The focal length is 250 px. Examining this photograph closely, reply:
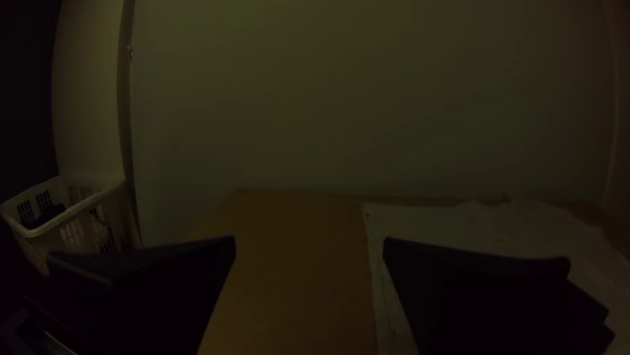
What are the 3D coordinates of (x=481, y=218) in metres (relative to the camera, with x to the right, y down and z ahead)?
(0.343, 0.084, 0.433)

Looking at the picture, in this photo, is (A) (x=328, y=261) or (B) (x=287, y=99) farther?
(B) (x=287, y=99)

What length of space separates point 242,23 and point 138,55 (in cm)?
34.1

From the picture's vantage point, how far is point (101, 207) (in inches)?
22.56

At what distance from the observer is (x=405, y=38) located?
0.489 m

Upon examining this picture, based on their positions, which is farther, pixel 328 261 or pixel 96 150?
pixel 96 150

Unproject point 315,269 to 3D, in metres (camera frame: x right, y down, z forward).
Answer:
(0.001, 0.117, 0.305)

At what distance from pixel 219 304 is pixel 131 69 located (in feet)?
2.324

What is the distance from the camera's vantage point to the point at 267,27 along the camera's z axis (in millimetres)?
501

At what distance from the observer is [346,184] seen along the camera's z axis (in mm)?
591

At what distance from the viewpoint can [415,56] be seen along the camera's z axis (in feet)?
1.639

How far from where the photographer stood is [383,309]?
0.777ft

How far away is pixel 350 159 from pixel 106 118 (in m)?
0.771

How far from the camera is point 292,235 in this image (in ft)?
1.267

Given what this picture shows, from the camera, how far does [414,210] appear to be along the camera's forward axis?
0.477m

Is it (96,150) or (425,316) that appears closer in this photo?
(425,316)

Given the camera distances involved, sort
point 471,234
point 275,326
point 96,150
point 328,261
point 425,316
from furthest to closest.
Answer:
point 96,150 > point 471,234 > point 328,261 > point 275,326 > point 425,316

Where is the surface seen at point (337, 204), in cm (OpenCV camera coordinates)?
(4.5, 5.4, 50.7)

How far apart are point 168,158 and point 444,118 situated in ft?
2.367

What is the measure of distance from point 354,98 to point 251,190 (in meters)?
0.315

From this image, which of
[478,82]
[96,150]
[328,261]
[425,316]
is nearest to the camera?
[425,316]

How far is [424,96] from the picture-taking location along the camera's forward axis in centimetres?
52.4

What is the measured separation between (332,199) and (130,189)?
0.662m
